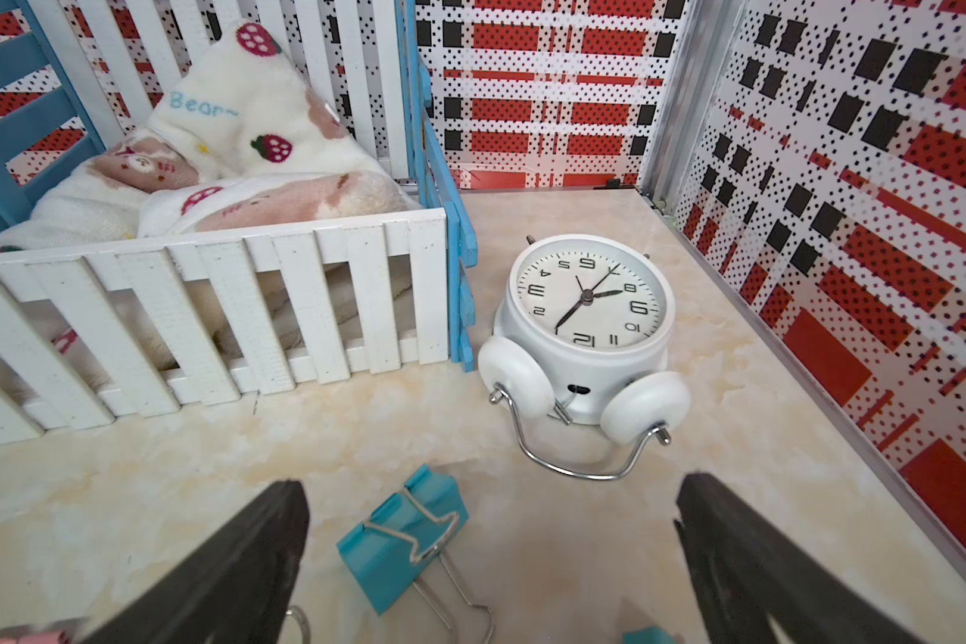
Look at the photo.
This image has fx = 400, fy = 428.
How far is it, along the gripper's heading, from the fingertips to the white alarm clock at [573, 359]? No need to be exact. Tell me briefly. Estimated 112 millimetres.
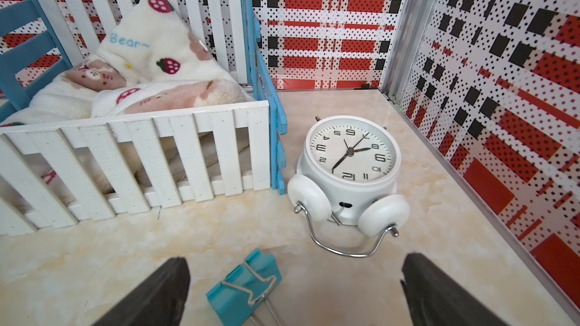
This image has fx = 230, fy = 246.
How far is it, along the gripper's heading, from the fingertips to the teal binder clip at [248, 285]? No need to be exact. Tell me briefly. Estimated 46 millimetres.
